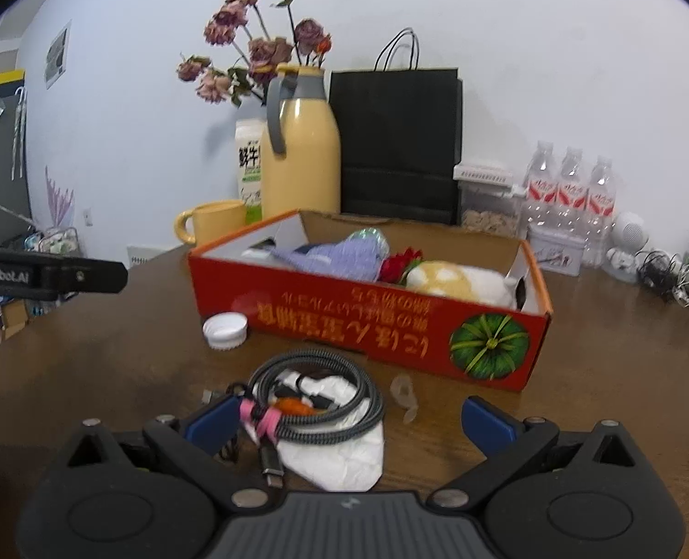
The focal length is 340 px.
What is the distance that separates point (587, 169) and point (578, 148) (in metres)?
0.051

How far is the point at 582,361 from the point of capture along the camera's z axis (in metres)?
0.269

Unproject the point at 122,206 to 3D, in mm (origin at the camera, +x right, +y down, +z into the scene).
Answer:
(-891, -320, 1149)

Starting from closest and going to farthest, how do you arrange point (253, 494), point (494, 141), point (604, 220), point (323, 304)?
point (253, 494), point (323, 304), point (604, 220), point (494, 141)

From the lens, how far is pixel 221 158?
2.898ft

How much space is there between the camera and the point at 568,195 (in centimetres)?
52.5

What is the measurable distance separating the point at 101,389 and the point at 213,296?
0.473 feet

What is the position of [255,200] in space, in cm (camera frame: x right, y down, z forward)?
(-18.2, -16.4, 67.4)

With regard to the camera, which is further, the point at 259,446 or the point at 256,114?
the point at 256,114

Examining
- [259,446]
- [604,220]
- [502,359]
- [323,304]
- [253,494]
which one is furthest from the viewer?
[604,220]

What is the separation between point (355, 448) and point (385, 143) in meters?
0.544

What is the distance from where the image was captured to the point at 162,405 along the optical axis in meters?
0.218

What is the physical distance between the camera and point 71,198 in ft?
4.375

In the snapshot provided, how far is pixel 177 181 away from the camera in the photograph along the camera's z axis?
98.1 centimetres

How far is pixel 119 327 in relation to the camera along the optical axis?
12.77 inches

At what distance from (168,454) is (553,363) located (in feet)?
1.030

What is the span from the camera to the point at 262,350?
288mm

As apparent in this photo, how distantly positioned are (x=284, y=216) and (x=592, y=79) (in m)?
0.653

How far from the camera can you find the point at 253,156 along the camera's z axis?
0.642 metres

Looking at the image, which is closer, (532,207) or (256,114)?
(532,207)

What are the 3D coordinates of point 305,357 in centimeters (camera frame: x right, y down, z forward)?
(-2.9, 5.7, 24.7)

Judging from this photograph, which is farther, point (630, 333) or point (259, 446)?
point (630, 333)

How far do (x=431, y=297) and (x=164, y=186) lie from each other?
1.081 meters
